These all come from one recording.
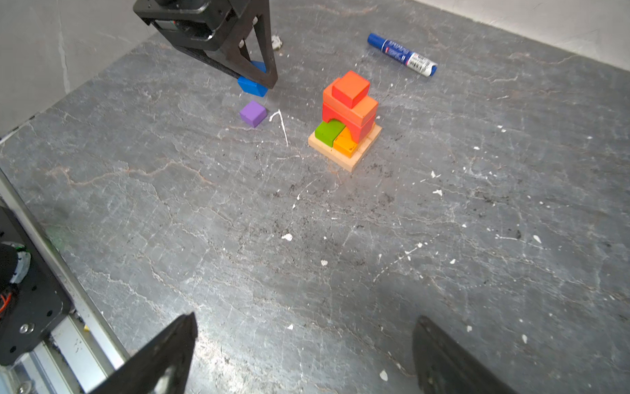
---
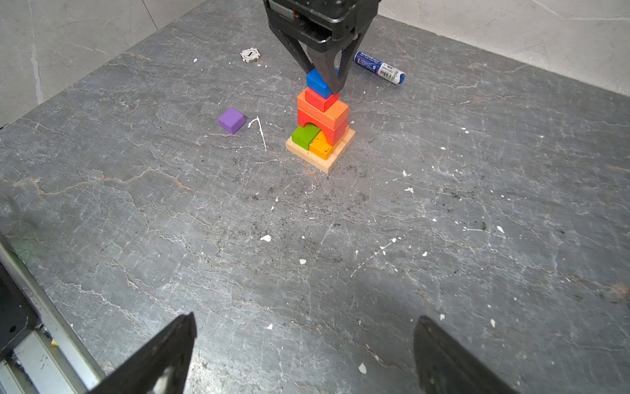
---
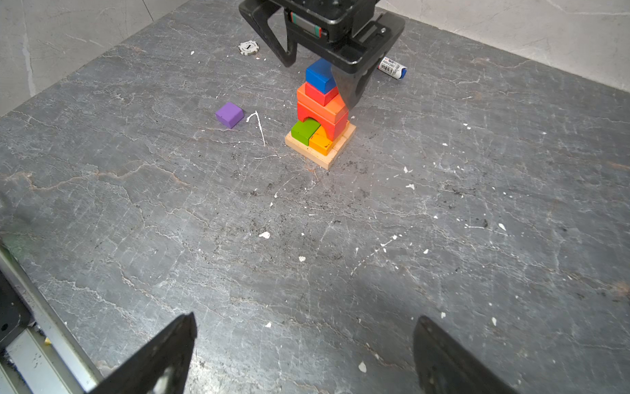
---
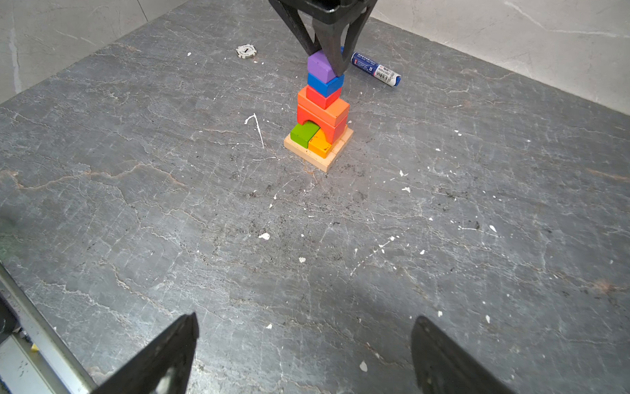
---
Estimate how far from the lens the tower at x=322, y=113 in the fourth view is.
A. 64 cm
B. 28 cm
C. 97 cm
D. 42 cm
B.
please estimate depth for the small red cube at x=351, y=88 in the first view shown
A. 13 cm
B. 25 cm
B.
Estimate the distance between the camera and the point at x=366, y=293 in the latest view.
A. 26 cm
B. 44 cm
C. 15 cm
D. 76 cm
A.
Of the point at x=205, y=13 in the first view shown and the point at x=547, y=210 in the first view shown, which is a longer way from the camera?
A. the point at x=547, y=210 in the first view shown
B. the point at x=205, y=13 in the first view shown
A.
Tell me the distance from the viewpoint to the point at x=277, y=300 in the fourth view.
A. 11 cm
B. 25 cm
B.
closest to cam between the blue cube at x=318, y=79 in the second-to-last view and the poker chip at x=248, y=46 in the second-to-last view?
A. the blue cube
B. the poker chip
A.
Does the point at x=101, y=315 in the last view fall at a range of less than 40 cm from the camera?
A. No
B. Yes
B.
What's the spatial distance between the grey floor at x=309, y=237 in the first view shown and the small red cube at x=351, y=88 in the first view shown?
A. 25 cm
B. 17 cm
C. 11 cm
B.
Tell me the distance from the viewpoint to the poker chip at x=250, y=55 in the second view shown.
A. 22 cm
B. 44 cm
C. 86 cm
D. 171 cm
B.
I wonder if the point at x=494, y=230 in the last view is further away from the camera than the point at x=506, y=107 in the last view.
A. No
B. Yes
A.
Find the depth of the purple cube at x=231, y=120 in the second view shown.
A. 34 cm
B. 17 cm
A.
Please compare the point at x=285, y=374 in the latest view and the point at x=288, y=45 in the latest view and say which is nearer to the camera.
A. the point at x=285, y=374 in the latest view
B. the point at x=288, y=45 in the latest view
A.
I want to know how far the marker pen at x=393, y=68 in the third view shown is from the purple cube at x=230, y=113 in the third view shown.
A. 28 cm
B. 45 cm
A.
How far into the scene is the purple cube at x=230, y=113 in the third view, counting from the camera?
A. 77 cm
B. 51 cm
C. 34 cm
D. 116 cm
C.
